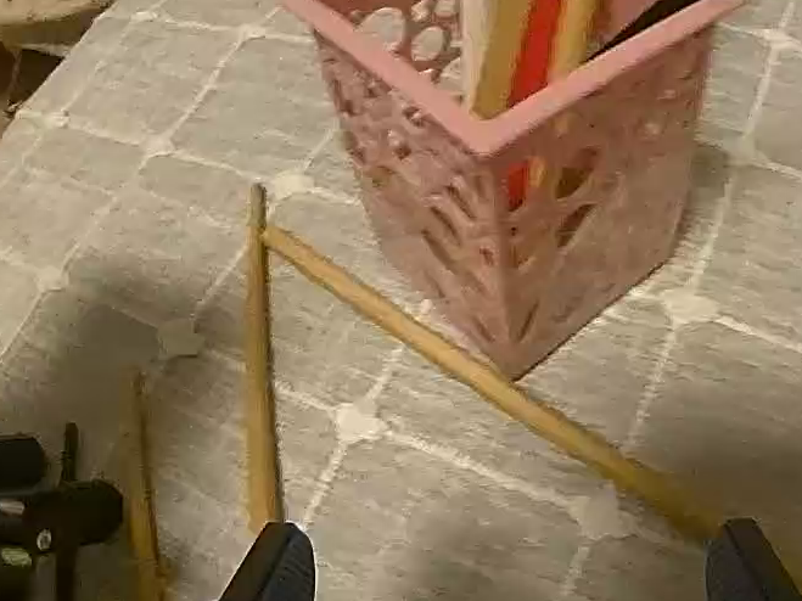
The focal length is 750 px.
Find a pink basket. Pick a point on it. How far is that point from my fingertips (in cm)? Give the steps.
Where the fingertips would meet: at (519, 549), depth ≈ 12.9 cm
Pink basket: at (519, 274), depth ≈ 17.0 cm
Ahead = object depth - fingertip depth = 17.0 - 12.9 = 4.1 cm
Right of the fingertips ≈ 0.0 cm
Down from the fingertips ≈ -5.2 cm
Distance = √(ahead² + right² + down²) = √(4.1² + 0.0² + (-5.2)²) = 6.6 cm
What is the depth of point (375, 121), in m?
0.17
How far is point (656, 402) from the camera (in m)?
0.20
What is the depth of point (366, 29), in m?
0.18
